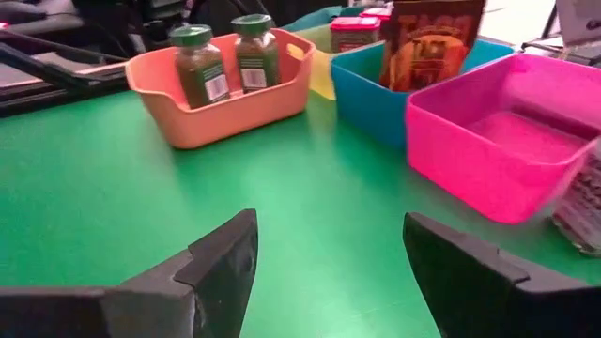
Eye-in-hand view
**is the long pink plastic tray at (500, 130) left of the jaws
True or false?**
False.

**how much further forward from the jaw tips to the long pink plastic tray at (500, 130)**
The long pink plastic tray at (500, 130): 0.232 m.

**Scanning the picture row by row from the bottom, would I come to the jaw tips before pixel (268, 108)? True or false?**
True.

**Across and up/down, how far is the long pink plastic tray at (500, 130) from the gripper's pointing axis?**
The gripper should go 0.201 m right and 0.021 m down.

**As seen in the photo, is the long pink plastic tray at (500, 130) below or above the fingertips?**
The long pink plastic tray at (500, 130) appears above the fingertips in the photo.

